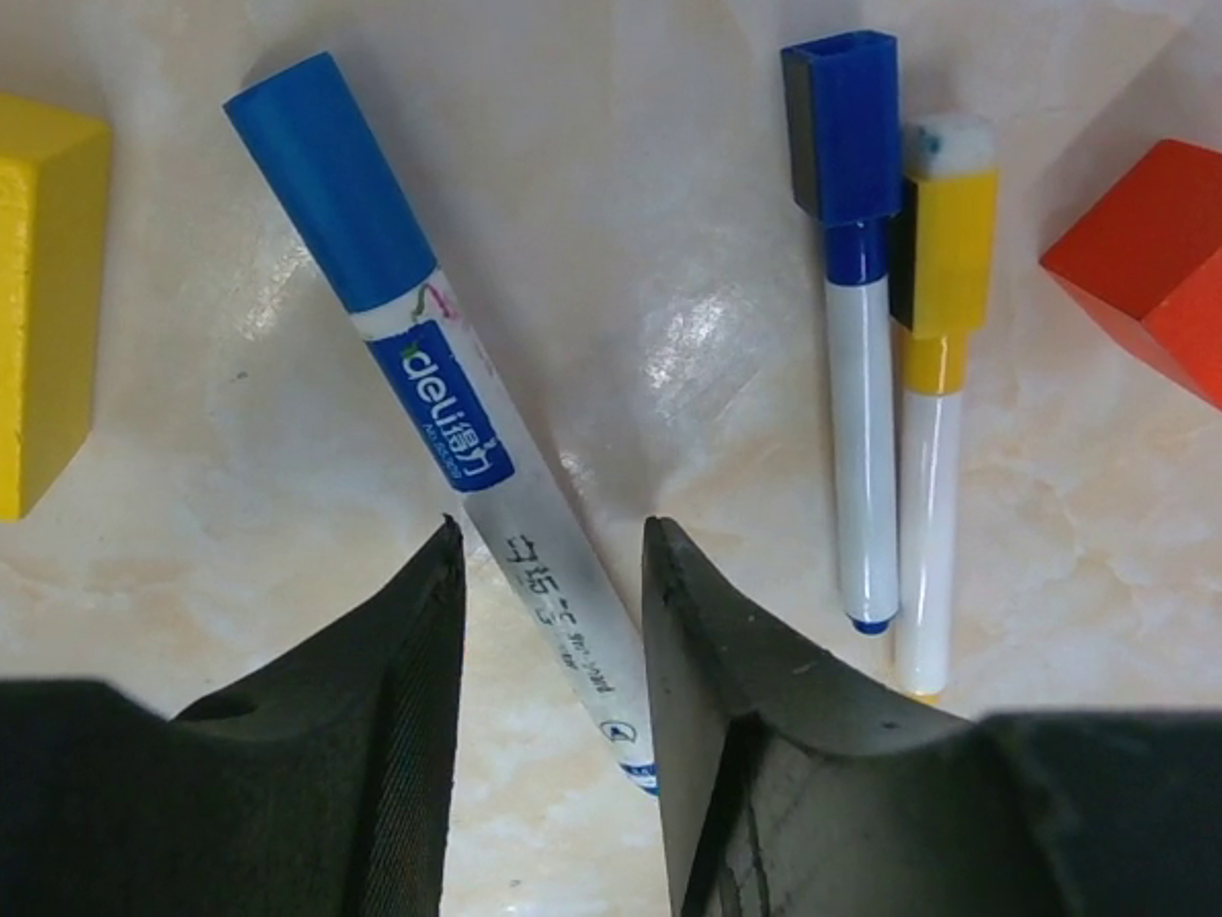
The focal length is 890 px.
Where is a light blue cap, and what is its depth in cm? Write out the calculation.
Position in the image: (294, 115)
Edge pixels: (275, 76), (391, 301)
Size in pixels = √((391 − 275)² + (301 − 76)²) = 253 px
True size ≈ 3.1 cm
Distance = focal length × true size ÷ size in pixels = 890 × 3.1 ÷ 253 = 10.9 cm
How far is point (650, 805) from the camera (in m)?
0.20
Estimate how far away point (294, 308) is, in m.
0.13
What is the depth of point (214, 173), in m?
0.12
